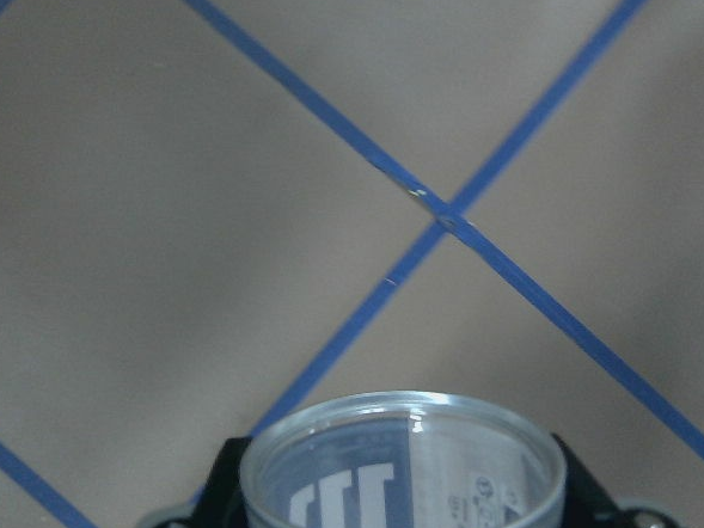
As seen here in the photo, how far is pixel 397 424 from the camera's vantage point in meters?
0.177

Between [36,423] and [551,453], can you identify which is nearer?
[551,453]

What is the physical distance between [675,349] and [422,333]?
13.8cm

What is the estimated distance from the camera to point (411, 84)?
293mm

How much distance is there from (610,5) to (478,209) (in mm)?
135

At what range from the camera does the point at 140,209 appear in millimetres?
282

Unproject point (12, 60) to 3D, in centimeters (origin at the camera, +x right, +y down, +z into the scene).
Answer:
(-17.3, -10.4, 27.9)

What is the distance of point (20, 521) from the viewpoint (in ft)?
0.895

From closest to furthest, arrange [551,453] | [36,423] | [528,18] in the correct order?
[551,453], [36,423], [528,18]

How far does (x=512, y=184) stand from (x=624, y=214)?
6.4 centimetres

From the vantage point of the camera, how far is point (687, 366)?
0.300m

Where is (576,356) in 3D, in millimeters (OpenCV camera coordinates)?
(119, 49, 296)

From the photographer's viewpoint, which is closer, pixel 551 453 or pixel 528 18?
pixel 551 453

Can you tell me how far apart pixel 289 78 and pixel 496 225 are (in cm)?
13.3

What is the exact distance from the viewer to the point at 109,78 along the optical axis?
0.282m

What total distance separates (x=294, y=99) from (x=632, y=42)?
18.7cm

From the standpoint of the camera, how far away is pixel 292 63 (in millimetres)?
289

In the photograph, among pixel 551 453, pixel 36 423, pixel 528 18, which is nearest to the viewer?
pixel 551 453

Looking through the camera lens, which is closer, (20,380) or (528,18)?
(20,380)

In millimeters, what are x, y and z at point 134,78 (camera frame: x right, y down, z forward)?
(-112, -96, 283)

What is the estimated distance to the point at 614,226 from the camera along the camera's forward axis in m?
0.299

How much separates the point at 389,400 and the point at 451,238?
13.1 cm

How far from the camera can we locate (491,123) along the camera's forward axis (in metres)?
0.295
